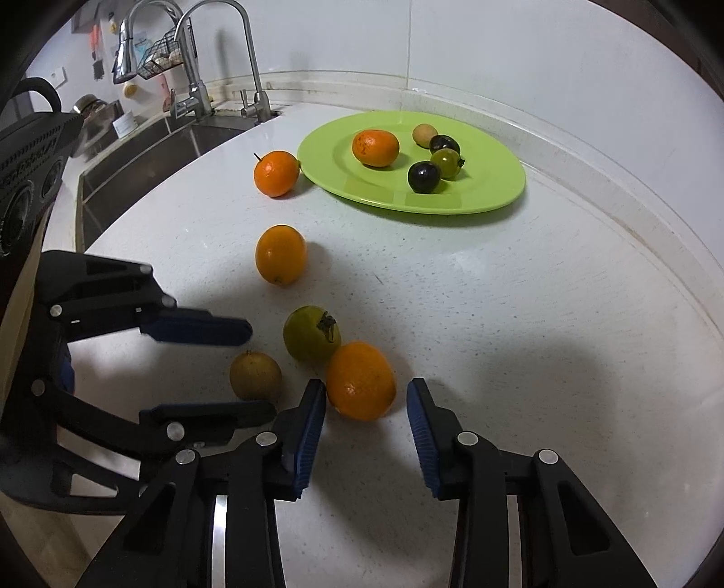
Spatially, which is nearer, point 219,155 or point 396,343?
point 396,343

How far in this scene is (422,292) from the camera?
162mm

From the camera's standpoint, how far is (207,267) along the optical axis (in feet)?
0.581

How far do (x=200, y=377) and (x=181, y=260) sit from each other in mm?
105

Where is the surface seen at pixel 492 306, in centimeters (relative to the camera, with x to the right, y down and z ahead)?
(7.7, -0.3, 15.7)

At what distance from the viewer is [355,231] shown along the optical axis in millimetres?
190

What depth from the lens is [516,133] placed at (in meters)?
0.237

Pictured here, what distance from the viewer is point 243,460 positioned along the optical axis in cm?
6.4

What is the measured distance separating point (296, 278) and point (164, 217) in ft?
0.600

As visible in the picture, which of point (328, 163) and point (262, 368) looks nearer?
point (262, 368)

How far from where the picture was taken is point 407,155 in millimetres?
242

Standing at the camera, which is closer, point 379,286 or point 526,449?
point 526,449

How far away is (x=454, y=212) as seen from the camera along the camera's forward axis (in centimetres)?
17.5

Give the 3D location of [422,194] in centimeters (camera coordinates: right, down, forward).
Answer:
(4.3, -8.7, 19.4)

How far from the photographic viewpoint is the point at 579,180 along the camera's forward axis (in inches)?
8.73

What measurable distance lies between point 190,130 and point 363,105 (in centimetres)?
44.0

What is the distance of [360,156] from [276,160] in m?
0.071

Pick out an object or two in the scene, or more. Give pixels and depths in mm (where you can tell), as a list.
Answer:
- green persimmon [311, 334]: 124 mm
- brownish-yellow fruit [256, 376]: 114 mm
- steel sink [150, 149]
- green plate [489, 199]: 186 mm
